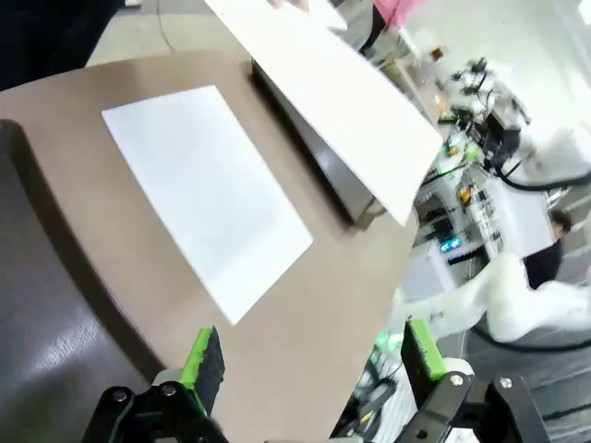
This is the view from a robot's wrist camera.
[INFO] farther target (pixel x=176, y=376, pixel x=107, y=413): pixel x=176, y=376
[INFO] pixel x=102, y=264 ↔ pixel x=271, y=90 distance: 436 mm
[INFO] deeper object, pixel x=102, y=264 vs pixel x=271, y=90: pixel x=271, y=90
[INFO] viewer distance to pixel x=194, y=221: 389 mm
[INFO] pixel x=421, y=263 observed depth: 1976 mm
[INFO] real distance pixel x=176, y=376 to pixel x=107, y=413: 29 mm
